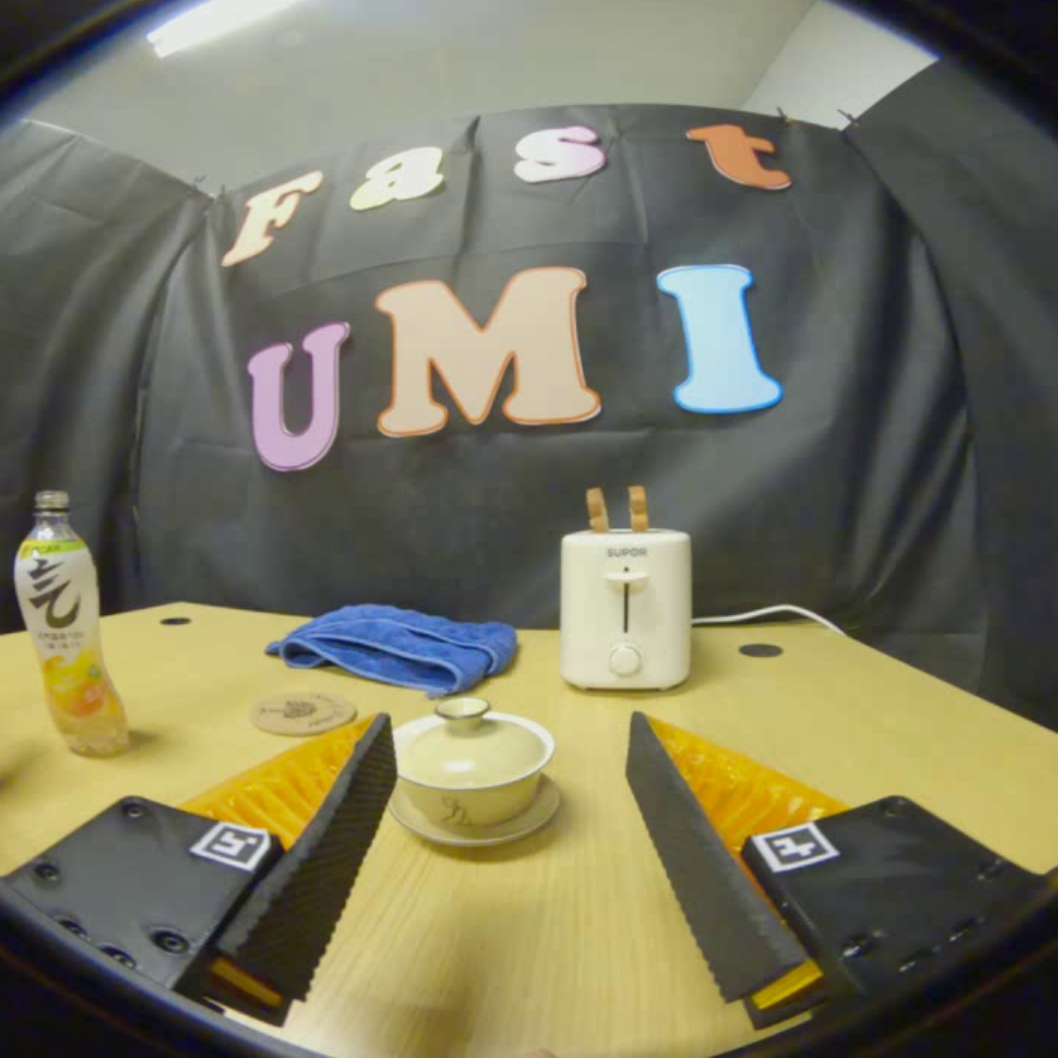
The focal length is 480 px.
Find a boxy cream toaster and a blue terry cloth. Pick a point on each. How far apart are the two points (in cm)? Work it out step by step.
Boxy cream toaster: at (626, 565), depth ≈ 42.9 cm
Blue terry cloth: at (399, 647), depth ≈ 47.8 cm
Difference in the image plane ≈ 24.6 cm
Depth difference = 47.8 - 42.9 = 4.9 cm
Straight-line distance = sqrt(difference in the image plane^2 + depth difference^2) = sqrt(24.6^2 + 4.9^2) = 25.1 cm
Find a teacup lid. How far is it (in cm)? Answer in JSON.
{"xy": [480, 748], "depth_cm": 20.8}
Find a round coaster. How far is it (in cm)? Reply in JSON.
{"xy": [293, 715], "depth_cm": 34.8}
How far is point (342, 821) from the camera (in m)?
0.084
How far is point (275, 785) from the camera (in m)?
0.089
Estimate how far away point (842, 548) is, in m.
0.607
